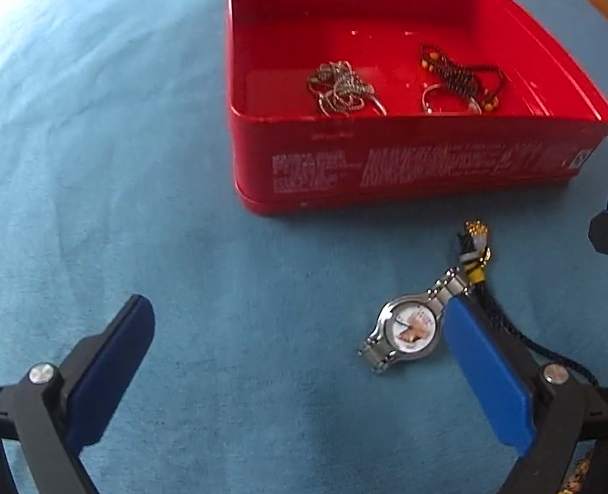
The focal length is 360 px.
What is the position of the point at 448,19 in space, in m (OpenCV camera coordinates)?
(0.160, -0.240, 0.310)

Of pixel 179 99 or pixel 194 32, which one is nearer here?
pixel 179 99

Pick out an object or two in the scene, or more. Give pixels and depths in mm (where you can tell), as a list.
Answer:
- open red tin (416,121): 144 mm
- silver watch (407,333): 160 mm
- gold charm (478,253): 180 mm
- silver chain (342,89)
- dark beaded bracelet (460,74)

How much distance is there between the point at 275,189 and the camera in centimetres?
17.3

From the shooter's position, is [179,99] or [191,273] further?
[179,99]

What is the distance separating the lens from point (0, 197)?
185mm

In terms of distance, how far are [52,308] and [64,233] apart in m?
0.046

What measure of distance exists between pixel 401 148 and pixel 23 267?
0.219 metres

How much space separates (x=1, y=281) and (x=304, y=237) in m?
0.186

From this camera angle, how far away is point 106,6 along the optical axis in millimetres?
306

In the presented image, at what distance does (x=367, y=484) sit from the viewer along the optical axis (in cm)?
13.7

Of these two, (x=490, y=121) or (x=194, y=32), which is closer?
(x=490, y=121)

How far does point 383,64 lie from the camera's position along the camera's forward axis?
0.868 feet

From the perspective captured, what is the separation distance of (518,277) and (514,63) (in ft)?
0.692

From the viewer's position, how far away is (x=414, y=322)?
161 millimetres

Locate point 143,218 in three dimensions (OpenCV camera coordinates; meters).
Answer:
(-0.089, -0.014, 0.187)

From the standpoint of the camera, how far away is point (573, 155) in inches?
7.31

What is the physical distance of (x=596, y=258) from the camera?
0.638ft
